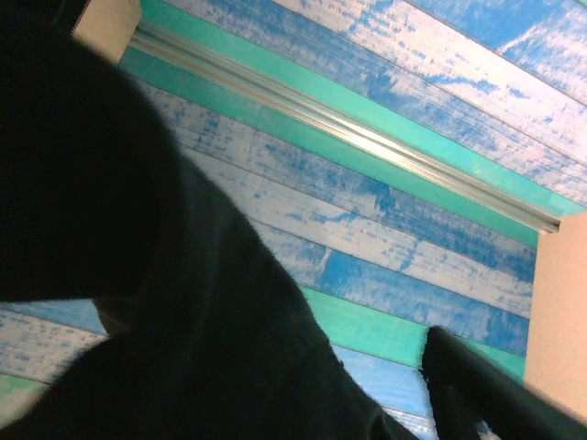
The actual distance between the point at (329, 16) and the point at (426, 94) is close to 200 mm.
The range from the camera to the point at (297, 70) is 598 mm.
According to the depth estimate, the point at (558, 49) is 430 mm from the camera.
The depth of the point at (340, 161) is 699 mm.
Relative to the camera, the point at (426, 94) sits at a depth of 568 mm.
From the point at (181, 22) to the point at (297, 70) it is 199 mm.
